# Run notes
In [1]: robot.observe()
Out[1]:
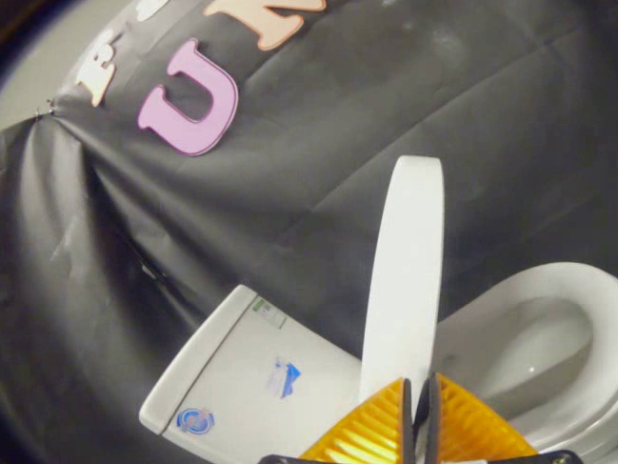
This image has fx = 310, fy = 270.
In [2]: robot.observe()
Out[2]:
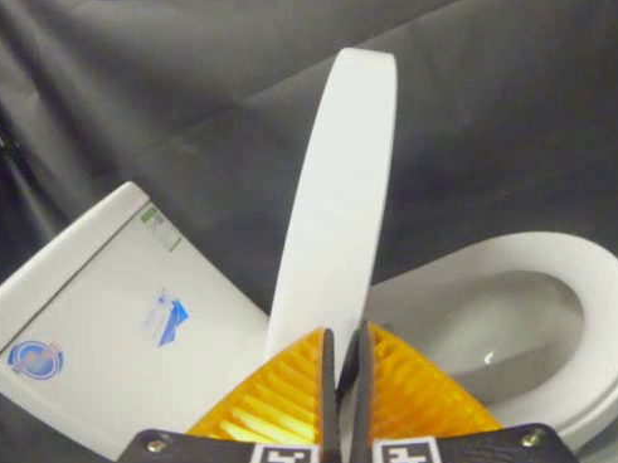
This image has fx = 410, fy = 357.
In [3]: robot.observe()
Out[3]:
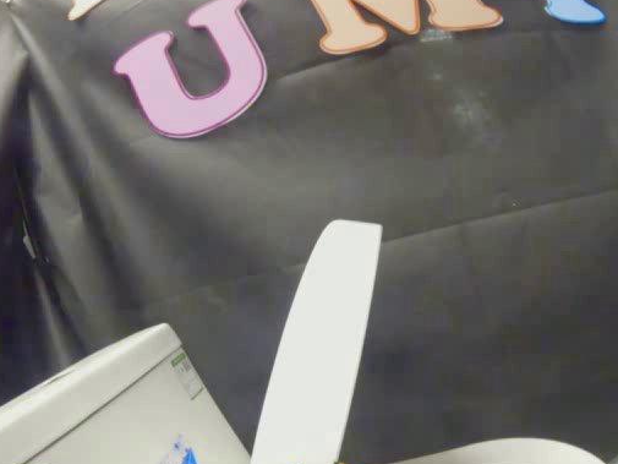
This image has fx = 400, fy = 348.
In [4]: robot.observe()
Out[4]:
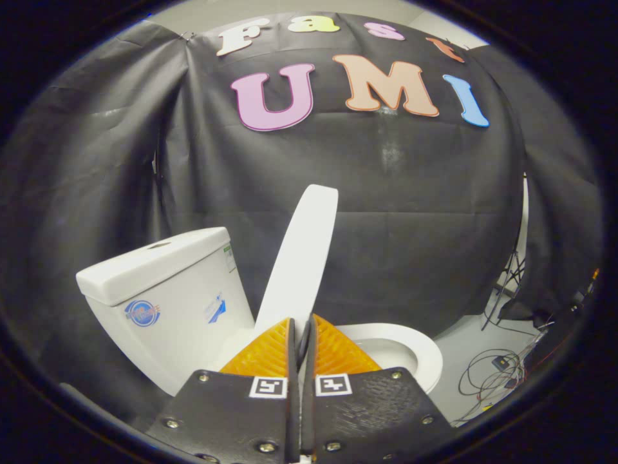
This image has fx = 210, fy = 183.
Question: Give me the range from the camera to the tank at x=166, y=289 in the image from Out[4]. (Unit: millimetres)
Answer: 237 millimeters.

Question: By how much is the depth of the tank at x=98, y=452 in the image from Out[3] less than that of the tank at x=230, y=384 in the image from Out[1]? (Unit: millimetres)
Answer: 109 millimeters.

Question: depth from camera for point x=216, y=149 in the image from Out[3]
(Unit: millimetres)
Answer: 765 millimeters.

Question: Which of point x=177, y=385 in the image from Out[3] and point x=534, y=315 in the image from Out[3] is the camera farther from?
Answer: Point x=534, y=315 in the image from Out[3].

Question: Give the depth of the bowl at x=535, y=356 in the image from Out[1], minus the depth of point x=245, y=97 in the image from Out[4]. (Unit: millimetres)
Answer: -316 millimeters.

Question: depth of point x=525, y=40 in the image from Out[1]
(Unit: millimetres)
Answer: 427 millimeters.

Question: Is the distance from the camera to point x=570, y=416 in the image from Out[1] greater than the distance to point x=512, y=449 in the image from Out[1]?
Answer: Yes.

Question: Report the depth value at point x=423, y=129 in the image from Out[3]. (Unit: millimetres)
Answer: 671 millimeters.

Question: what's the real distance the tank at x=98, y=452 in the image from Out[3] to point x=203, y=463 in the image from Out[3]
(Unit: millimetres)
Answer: 163 millimeters.

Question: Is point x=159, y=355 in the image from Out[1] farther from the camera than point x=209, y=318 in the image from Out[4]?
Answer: Yes.

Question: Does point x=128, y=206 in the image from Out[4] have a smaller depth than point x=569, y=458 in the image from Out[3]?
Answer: No.

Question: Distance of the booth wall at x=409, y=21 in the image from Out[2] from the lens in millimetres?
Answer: 560 millimeters.

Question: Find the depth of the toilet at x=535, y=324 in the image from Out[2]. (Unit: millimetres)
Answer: 413 millimeters.

